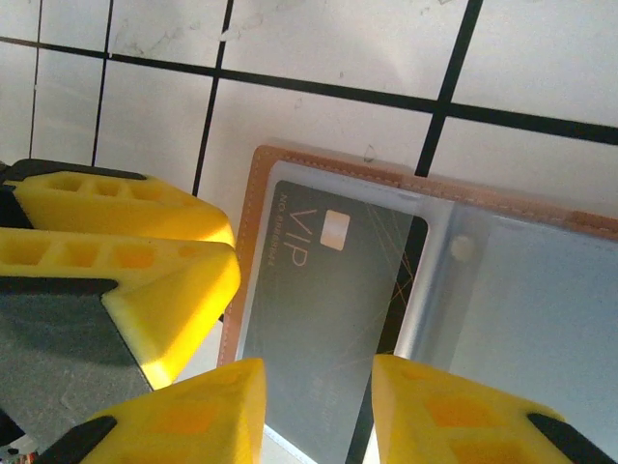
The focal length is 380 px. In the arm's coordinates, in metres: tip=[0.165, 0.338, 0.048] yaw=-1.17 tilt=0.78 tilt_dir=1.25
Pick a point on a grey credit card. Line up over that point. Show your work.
Grey credit card: pixel (340, 258)
Going straight down, the gripper lands at: (370, 350)
Gap right in the image ≈ -0.010 m
Gap up in the image ≈ 0.028 m
Image right, in the arm's axes = (cos(yaw), sin(yaw)) = (cos(-1.17), sin(-1.17)) = (0.390, -0.921)
Image up, in the arm's axes = (-sin(yaw), cos(yaw)) = (0.921, 0.390)
Move = gap right * image right + gap up * image up = -0.010 * (0.390, -0.921) + 0.028 * (0.921, 0.390) = (0.022, 0.020) m
Goal = tip + move = (0.165, 0.338) + (0.022, 0.020) = (0.187, 0.358) m
Distance to move = sqrt(0.022^2 + 0.020^2) = 0.030 m
Lined up before the move (within 0.02 m)? 0.030 >= 0.02, so no
